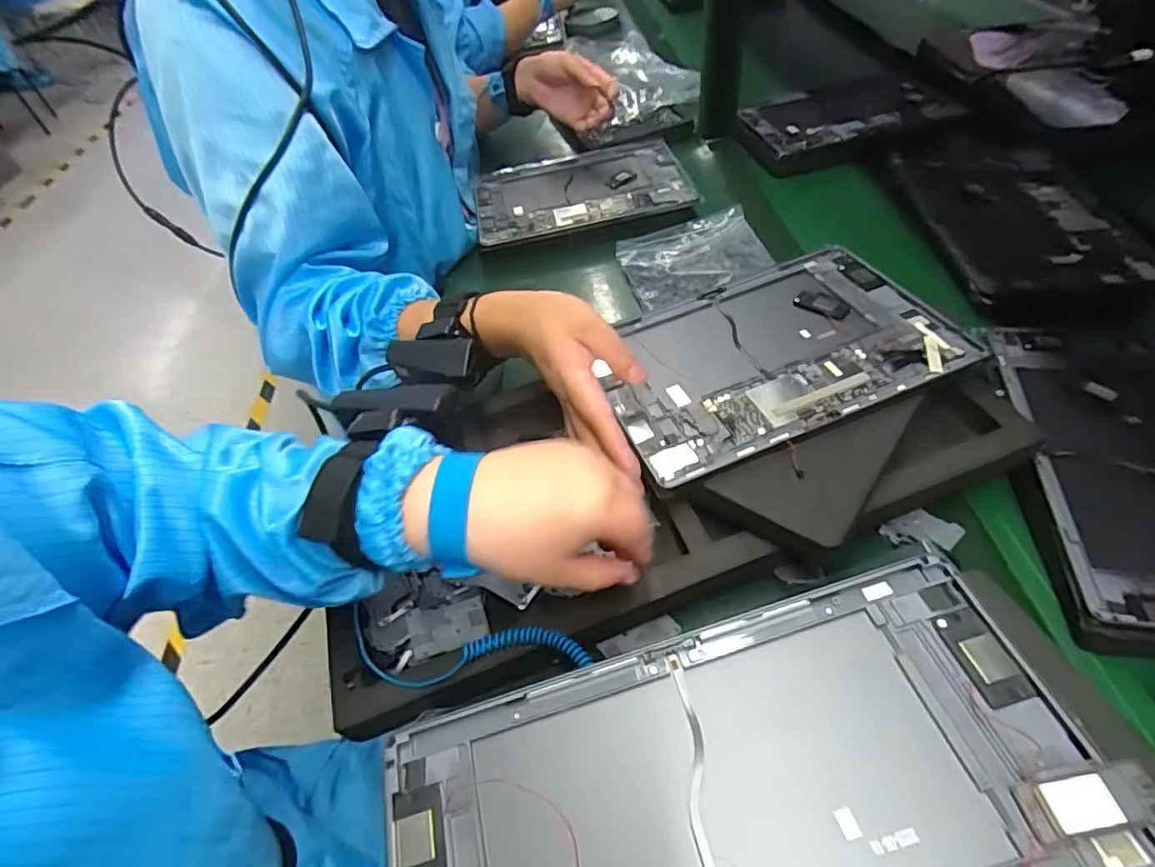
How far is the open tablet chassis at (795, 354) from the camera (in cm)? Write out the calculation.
Endpoints: (622, 428), (927, 306)
True size ≈ 24.9 cm
Size in the image = sqrt((927 - 622)^2 + (428 - 306)^2) = 328 px
Focal length ≈ 590 px
Depth = focal length * true size / size in the image = 590 * 24.9 / 328 = 44.8 cm
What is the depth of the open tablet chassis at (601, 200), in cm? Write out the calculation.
Endpoints: (477, 217), (687, 173)
True size ≈ 26.6 cm
Size in the image = sqrt((687 - 477)^2 + (217 - 173)^2) = 215 px
Depth = focal length * true size / size in the image = 590 * 26.6 / 215 = 73.0 cm
